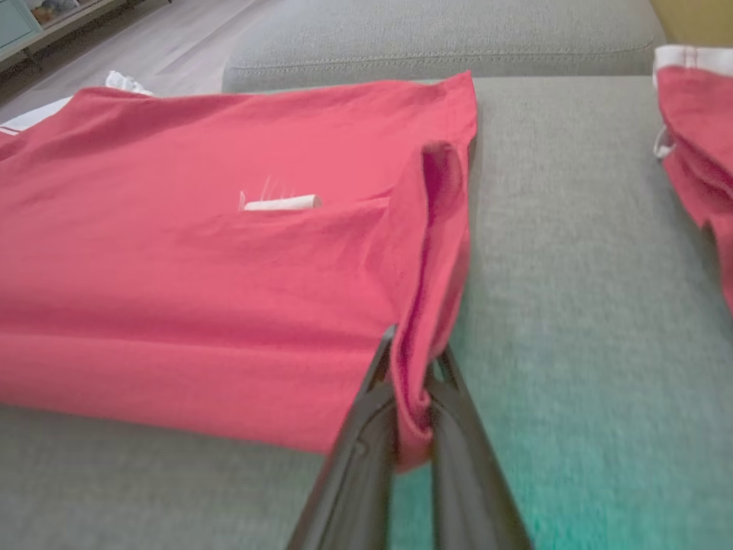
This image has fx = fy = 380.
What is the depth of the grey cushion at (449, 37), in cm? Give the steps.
Physical size ~ 49.8 cm
Opposite edges: (235, 47), (660, 28)
Size in pixels = sqrt((660 - 235)**2 + (47 - 28)**2) = 425 px
Depth = focal length * physical size / size in pixels = 380 * 49.8 / 425 = 44.5 cm
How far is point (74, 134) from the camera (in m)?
0.22
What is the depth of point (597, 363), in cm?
11.8
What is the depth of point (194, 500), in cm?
10.7
